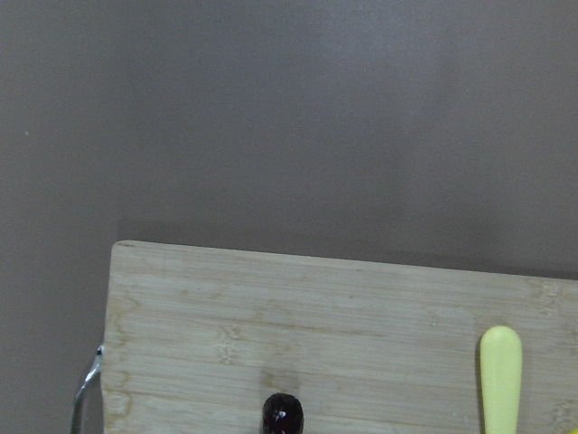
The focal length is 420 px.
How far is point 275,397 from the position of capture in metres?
0.224

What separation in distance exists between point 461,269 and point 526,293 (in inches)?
1.41

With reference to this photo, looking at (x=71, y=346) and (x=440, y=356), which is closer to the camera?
(x=440, y=356)

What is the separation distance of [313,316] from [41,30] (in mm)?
246

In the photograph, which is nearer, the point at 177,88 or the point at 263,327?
the point at 263,327

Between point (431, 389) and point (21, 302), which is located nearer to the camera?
point (431, 389)

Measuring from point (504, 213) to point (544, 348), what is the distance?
78mm

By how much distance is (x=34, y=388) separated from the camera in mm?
260

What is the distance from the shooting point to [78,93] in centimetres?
26.3

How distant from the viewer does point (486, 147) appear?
0.252m

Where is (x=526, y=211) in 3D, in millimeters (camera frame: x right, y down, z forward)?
(141, -3, 250)

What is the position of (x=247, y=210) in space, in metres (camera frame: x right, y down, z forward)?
(-0.027, -0.003, 0.257)

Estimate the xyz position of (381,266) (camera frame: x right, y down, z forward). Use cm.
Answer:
(5.2, 2.9, 23.8)

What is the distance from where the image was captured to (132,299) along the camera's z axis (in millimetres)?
241

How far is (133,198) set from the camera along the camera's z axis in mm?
260

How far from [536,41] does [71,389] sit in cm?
35.6

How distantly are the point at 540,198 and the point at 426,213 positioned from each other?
6.8 cm

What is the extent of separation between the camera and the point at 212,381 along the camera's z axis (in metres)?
0.237

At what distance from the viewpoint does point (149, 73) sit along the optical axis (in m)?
0.261

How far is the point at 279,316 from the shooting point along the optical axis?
0.237 meters

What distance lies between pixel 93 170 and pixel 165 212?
0.053 m
